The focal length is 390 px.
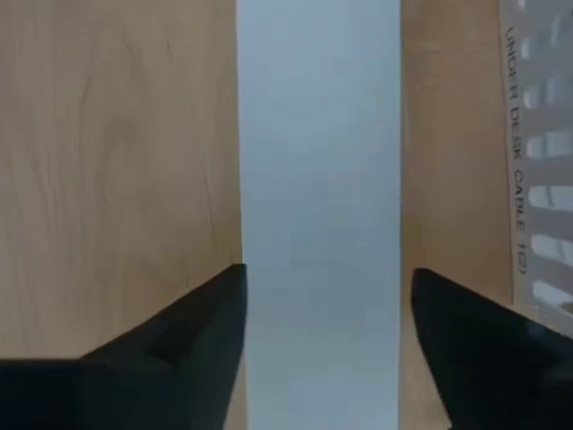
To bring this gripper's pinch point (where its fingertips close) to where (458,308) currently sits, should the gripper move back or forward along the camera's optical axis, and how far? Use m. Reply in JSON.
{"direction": "back", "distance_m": 0.030}

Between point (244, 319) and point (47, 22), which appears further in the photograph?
point (47, 22)

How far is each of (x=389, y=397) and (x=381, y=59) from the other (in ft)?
0.373

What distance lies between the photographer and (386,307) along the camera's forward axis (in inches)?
5.01

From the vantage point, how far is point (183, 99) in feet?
0.438

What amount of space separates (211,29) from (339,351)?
117 millimetres

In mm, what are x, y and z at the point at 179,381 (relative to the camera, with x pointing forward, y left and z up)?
(62, 17, -26)

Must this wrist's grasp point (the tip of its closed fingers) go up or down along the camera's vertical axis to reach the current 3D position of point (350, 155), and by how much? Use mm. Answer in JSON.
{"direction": "up", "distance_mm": 38}

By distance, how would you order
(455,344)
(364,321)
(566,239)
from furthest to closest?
(364,321)
(566,239)
(455,344)

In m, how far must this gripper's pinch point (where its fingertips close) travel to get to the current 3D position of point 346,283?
0.019

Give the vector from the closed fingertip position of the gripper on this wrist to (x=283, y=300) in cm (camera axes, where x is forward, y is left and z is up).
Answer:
(1.8, 1.3, -0.9)

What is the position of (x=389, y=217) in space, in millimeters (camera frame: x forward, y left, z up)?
(125, -33, -1)

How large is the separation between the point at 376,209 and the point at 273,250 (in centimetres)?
3.5

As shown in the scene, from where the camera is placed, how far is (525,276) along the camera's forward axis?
0.410 feet

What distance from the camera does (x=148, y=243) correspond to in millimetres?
138

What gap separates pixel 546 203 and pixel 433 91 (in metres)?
0.050

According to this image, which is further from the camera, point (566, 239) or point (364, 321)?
point (364, 321)

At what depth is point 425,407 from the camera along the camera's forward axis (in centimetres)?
14.0

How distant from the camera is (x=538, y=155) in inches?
4.47

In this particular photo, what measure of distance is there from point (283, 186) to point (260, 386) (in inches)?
2.68

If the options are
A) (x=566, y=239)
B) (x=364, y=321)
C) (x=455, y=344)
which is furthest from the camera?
(x=364, y=321)

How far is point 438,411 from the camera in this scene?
139 mm

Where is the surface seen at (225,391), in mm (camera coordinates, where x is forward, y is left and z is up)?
(86, 14, -39)

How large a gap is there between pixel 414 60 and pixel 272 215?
0.233 ft

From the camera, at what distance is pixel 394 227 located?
0.411ft

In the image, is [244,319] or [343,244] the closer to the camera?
[244,319]

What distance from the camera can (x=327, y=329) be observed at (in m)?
0.128
